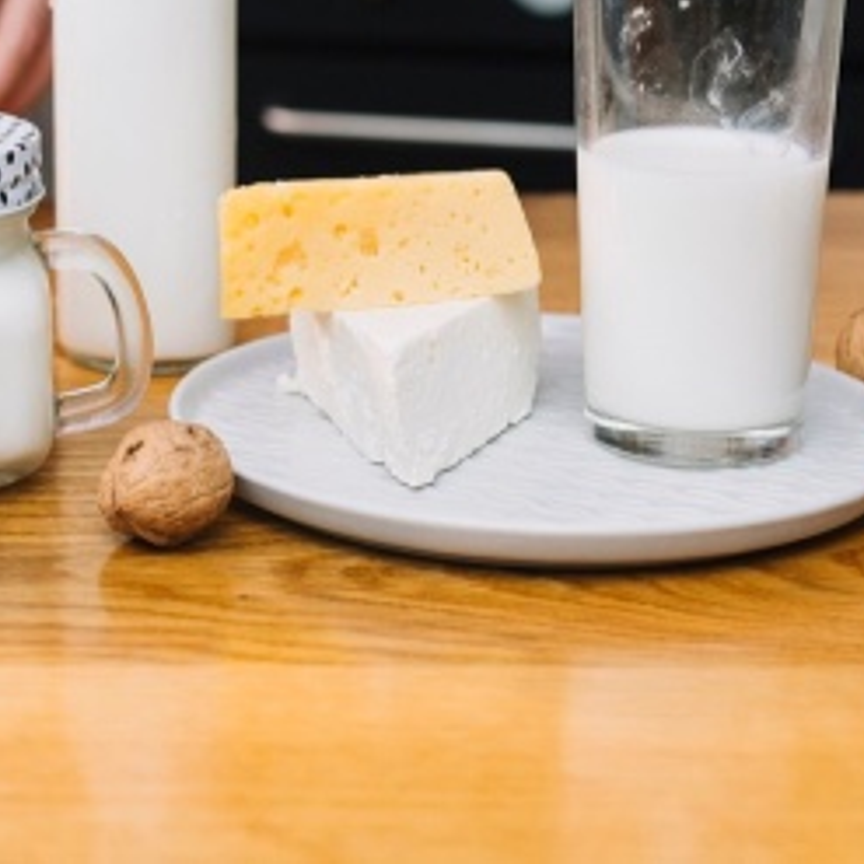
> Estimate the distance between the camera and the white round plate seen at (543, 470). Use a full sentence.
In this image, the depth of the white round plate seen at (543, 470) is roughly 105.1 centimeters.
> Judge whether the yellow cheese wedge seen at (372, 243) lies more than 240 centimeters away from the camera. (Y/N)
N
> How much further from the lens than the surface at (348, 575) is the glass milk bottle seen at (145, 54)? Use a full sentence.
The offset in depth of the glass milk bottle seen at (145, 54) relative to the surface at (348, 575) is 16.1 centimeters.
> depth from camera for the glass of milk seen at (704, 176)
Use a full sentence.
Judging by eye, the glass of milk seen at (704, 176) is 104.4 centimeters from the camera.
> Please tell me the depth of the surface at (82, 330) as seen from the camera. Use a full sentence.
Relative to the camera, the surface at (82, 330) sits at a depth of 119.6 centimeters.
